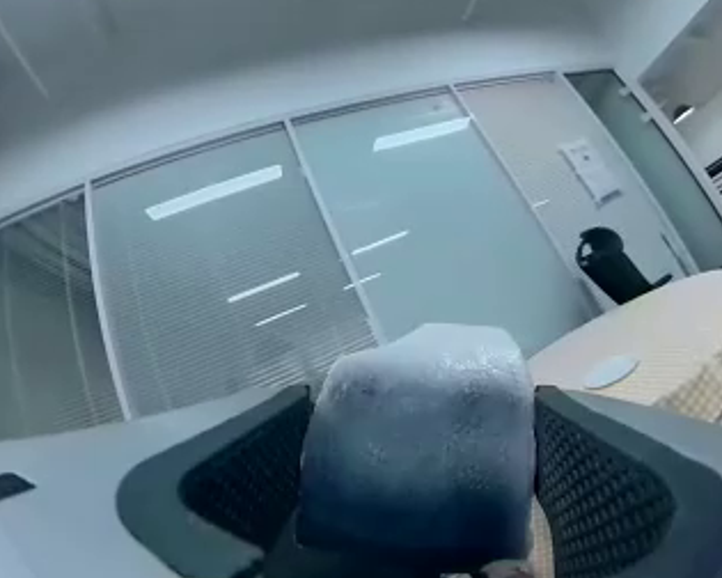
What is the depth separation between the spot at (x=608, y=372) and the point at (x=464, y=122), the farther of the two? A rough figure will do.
1.1 m.
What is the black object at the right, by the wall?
It is a black chair.
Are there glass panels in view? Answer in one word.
Yes
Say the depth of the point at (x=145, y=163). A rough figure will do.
1.6 m.
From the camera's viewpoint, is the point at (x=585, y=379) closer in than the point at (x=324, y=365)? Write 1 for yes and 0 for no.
1
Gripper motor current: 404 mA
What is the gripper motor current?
The gripper motor current is 404 mA.
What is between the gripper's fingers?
A rounded, whitish-to-dark-blue object
